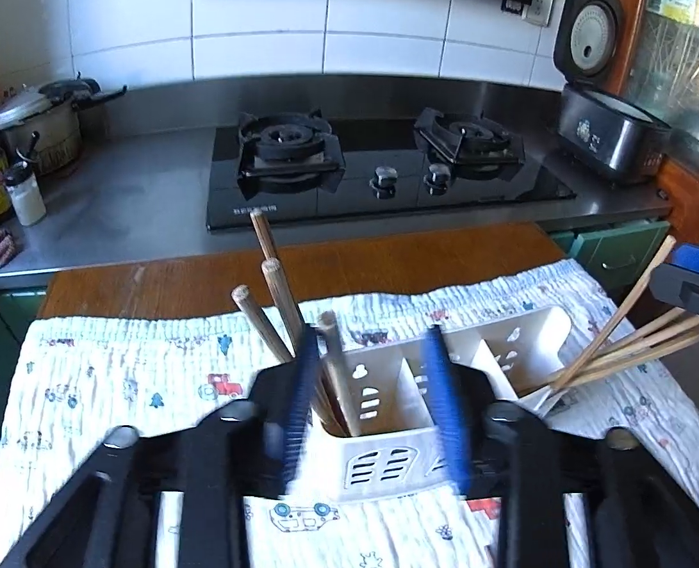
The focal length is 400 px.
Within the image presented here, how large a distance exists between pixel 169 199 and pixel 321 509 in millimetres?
560

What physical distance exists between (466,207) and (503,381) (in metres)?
0.488

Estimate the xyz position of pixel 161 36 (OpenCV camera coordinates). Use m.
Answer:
(-0.456, -0.561, 0.719)

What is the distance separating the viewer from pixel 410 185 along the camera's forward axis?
720mm

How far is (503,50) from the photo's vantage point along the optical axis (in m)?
0.934

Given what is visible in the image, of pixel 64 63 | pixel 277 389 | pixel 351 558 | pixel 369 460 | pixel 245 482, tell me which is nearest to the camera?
pixel 245 482

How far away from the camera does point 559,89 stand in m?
1.054

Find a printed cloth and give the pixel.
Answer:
[99, 399]

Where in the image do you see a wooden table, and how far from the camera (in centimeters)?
[163, 281], 47.6 centimeters

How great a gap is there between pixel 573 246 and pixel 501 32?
65.4 centimetres

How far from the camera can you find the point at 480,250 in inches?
22.37

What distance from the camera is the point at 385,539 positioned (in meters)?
0.271

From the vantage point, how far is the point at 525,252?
56.8cm

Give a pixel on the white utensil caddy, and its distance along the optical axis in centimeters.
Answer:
[400,454], 22.8 centimeters

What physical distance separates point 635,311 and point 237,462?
4.181ft

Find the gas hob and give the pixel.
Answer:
(381, 175)

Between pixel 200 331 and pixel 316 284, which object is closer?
pixel 200 331

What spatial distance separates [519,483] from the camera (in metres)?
0.064

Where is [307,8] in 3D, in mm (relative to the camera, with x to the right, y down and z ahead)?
(-108, -641, 763)

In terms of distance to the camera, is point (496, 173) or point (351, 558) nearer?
point (351, 558)

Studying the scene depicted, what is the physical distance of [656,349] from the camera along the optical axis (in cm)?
20.6

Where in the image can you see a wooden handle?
(337,374)
